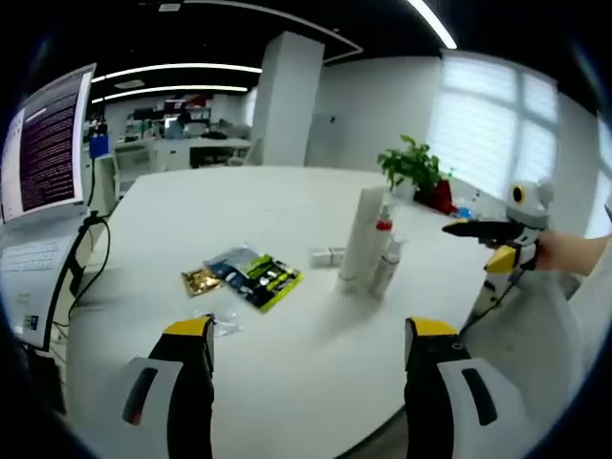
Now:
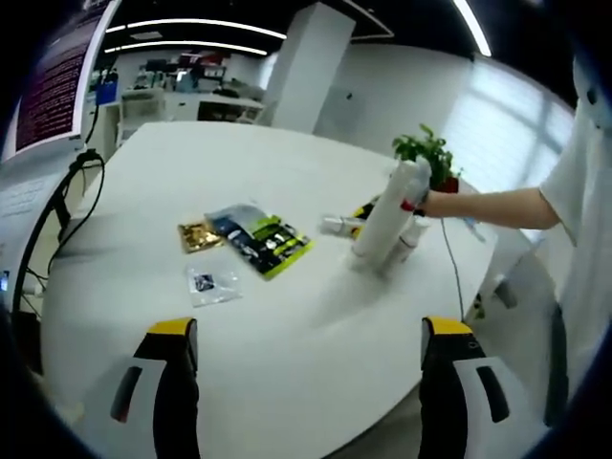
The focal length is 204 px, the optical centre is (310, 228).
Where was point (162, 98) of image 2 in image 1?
[153, 147]
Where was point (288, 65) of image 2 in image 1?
[268, 99]
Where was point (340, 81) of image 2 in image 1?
[321, 106]
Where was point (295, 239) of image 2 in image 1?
[286, 273]
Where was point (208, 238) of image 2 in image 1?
[208, 282]
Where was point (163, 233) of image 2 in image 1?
[168, 282]
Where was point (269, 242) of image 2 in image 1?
[262, 279]
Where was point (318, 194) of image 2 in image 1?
[308, 226]
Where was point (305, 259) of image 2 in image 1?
[297, 290]
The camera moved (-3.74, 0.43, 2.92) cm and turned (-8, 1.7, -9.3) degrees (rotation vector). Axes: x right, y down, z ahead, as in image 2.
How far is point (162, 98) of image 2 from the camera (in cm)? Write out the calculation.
In image 1: (153, 147)
Lens distortion: too large to triangulate
Depth by eye ~ 110.7 cm
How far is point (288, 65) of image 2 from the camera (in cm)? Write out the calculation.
In image 1: (268, 99)
Lens distortion: too large to triangulate
Depth by eye ~ 213.8 cm
